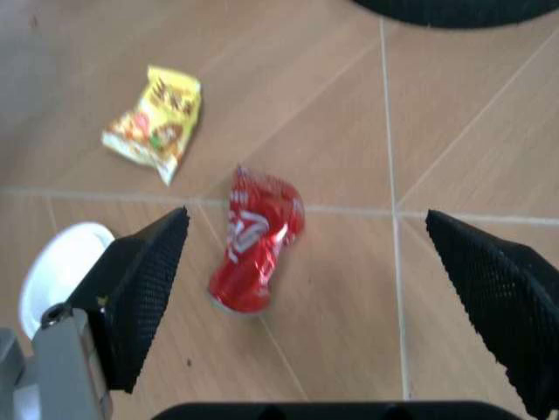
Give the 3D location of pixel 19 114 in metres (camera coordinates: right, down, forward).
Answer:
(-0.380, -0.107, 0.412)

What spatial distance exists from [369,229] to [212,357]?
167 mm

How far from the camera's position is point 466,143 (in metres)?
0.288

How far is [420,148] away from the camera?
0.293m

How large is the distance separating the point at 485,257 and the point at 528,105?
0.998 feet

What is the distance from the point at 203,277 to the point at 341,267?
131 mm

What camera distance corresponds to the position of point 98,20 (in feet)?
1.586

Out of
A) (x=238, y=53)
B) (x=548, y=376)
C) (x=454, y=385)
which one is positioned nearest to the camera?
(x=548, y=376)

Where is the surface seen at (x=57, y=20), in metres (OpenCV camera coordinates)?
(-0.396, -0.257, 0.503)

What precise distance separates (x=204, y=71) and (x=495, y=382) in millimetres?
401

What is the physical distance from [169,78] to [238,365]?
11.01 inches

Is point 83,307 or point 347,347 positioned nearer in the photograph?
point 83,307

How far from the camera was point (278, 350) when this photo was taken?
0.775 feet

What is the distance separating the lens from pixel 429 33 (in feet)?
1.169

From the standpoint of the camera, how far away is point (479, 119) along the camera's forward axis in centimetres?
29.7

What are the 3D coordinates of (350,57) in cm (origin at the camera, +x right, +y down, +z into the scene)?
(9.5, -14.8, 36.0)

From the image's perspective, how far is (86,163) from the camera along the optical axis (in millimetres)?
352

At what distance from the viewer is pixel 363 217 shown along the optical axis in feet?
0.893

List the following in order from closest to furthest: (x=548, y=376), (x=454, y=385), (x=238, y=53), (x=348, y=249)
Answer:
(x=548, y=376)
(x=454, y=385)
(x=348, y=249)
(x=238, y=53)

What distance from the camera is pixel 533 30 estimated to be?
33.5 cm

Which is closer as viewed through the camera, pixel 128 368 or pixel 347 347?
pixel 128 368

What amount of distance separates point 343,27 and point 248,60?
0.135 meters

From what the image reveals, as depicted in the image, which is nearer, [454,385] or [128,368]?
[128,368]
